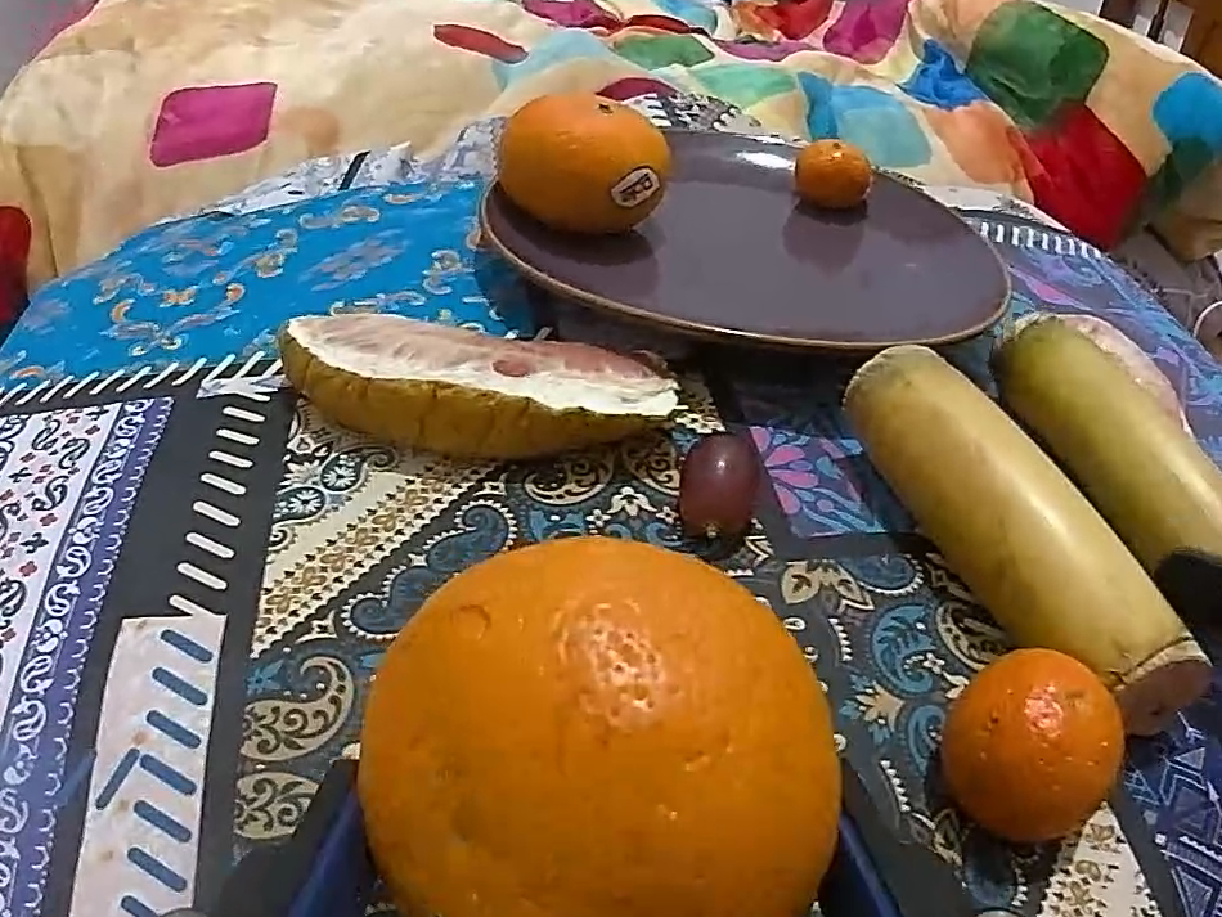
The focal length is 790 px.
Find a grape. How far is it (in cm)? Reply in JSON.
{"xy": [718, 482], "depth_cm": 17.7}
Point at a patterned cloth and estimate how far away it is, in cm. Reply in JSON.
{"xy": [79, 515], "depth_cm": 17.5}
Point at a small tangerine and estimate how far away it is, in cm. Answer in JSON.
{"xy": [834, 174], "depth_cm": 28.9}
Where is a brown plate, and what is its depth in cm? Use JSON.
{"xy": [850, 309], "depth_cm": 24.7}
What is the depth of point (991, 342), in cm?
25.7
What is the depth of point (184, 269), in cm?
25.2
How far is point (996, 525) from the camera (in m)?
0.158
